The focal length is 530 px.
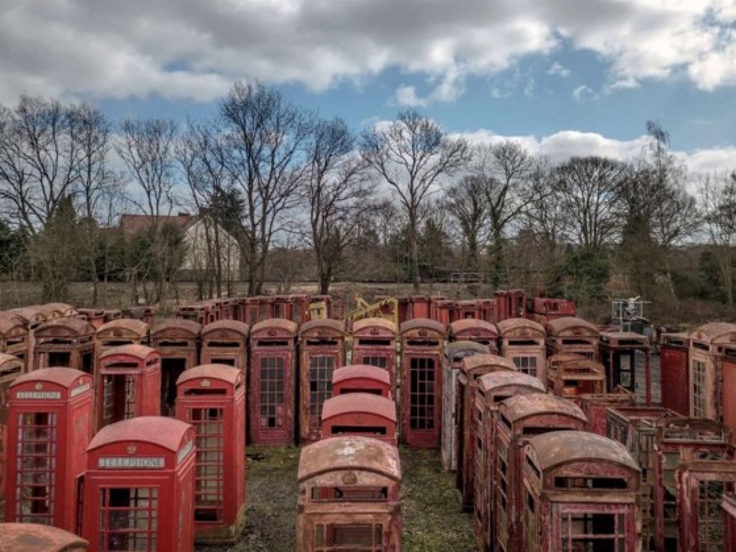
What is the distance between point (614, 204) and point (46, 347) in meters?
35.9

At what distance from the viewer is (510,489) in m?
5.63

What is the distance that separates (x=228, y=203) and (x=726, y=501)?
28877mm

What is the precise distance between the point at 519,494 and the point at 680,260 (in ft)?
107

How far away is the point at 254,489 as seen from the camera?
919 centimetres

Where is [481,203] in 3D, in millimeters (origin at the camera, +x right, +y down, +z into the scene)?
(8638, -5524, 40324)

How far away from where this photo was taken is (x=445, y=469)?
1004cm

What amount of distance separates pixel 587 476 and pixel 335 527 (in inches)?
114

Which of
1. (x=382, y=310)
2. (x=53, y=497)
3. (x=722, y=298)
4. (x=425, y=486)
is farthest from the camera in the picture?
(x=722, y=298)

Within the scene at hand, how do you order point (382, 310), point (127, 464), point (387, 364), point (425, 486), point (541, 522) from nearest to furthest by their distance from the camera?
point (541, 522) < point (127, 464) < point (425, 486) < point (387, 364) < point (382, 310)

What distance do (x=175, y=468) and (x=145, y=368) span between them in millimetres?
4563

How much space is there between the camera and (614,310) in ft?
88.4

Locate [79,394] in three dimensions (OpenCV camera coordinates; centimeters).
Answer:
(-395, 162, 724)

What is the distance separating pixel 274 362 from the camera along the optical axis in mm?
11365

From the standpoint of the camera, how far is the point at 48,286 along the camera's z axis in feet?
78.7

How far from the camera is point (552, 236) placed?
3761 centimetres

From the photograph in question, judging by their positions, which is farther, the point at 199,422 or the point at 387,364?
the point at 387,364

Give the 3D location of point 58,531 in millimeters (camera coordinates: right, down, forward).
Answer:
(-2006, 1656, 3423)

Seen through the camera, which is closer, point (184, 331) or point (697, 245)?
point (184, 331)

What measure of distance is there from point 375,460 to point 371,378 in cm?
366

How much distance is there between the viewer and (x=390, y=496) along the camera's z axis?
4.71 m

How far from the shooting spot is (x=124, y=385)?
34.7ft

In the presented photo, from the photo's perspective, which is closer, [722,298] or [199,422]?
[199,422]
